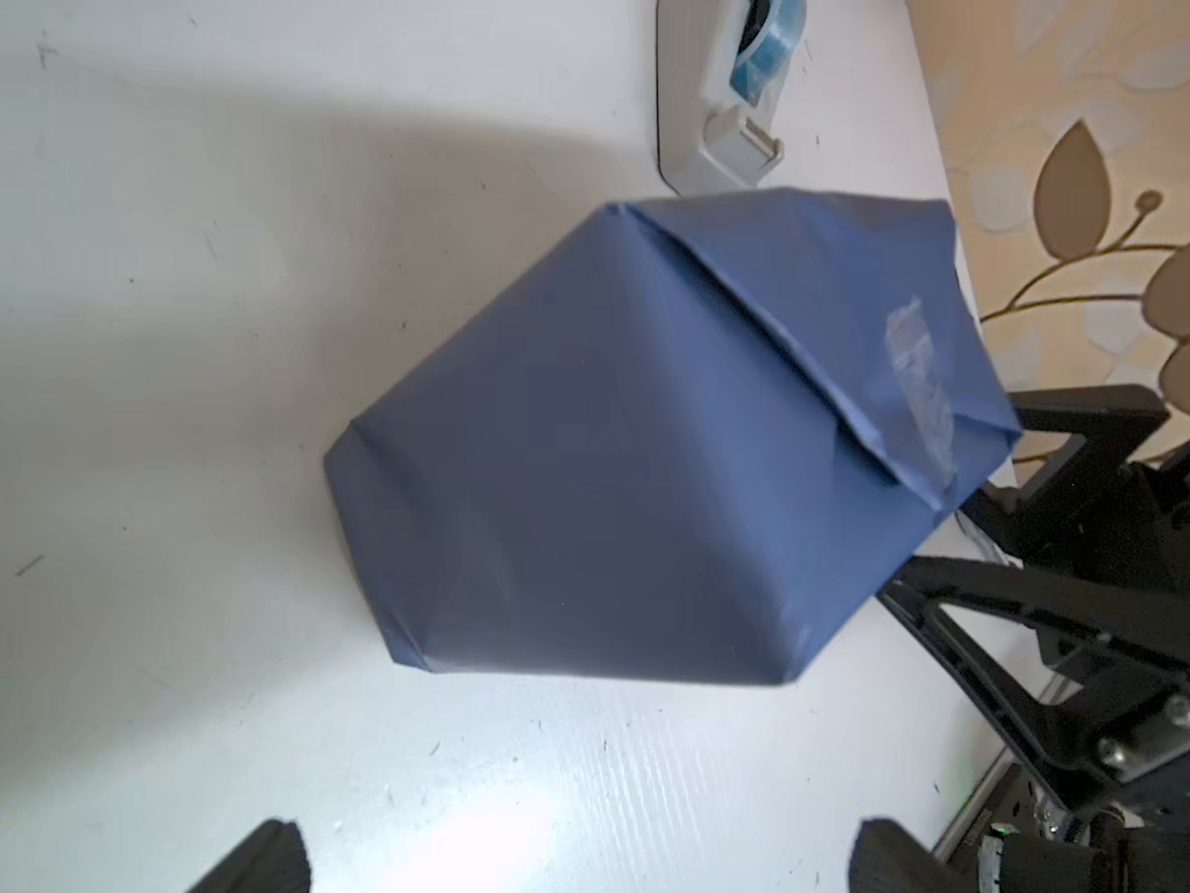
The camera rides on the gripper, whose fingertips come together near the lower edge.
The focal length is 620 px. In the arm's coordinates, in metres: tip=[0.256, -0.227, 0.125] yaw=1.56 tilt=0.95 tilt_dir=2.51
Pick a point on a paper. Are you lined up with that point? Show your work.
Paper: at (639, 469)
Spot straight below the gripper: (332, 776)
Offset right in the picture ~ 0.001 m
Offset up in the picture ~ 0.055 m
Picture right, in the arm's axes = (cos(yaw), sin(yaw)) = (cos(1.56), sin(1.56)) = (0.011, 1.000)
Picture up, in the arm's axes = (-sin(yaw), cos(yaw)) = (-1.000, 0.011)
Move = offset right * picture right + offset up * picture up = 0.001 * (0.011, 1.000) + 0.055 * (-1.000, 0.011) = (-0.055, 0.002) m
Target = tip + move = (0.256, -0.227) + (-0.055, 0.002) = (0.201, -0.225) m
Length of the move = sqrt((-0.055)**2 + 0.002**2) = 0.055 m
Lined up (within 0.02 m)? 0.055 >= 0.02, so no
